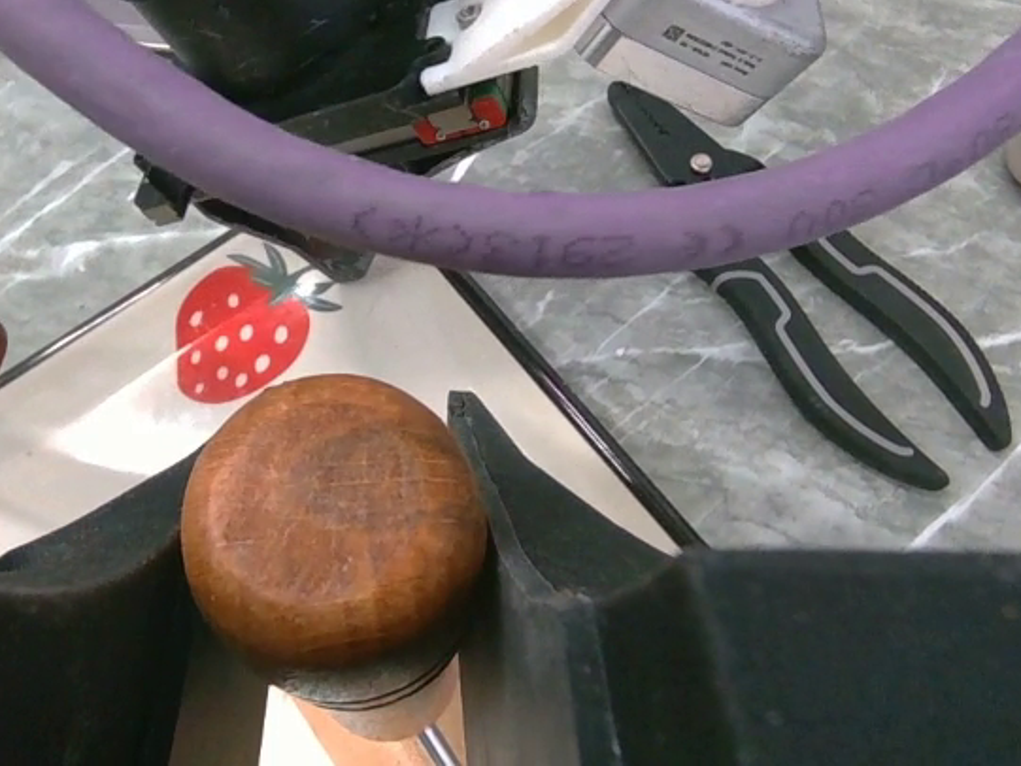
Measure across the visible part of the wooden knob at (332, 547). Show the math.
Real size ≈ 3.1 cm
Opposite edges: (183, 507), (474, 586)
Apparent size = sqrt((474 - 183)^2 + (586 - 507)^2) = 302 px
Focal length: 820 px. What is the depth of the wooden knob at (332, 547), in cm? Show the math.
Depth = focal length * real size / apparent size = 820 * 3.1 / 302 = 8.4 cm
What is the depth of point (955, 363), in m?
0.25
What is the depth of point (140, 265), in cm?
31.2
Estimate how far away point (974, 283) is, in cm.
27.2
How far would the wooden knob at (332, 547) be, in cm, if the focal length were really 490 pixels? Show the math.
Depth = focal length * real size / apparent size = 490 * 3.1 / 302 = 5.0 cm
